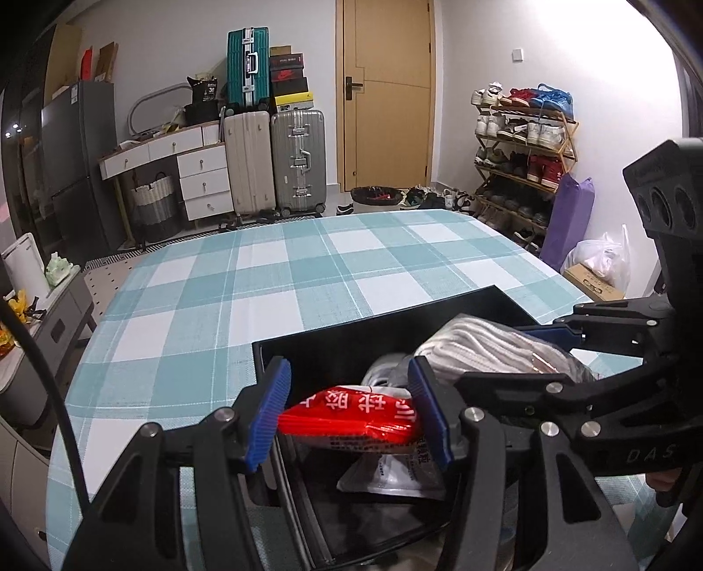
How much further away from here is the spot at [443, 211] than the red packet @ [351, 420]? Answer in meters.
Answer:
Approx. 0.47 m
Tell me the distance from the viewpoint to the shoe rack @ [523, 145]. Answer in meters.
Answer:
Approx. 1.10 m
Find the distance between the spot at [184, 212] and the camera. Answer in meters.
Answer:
Approx. 1.66 m
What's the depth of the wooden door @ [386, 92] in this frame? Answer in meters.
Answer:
Approx. 1.85 m
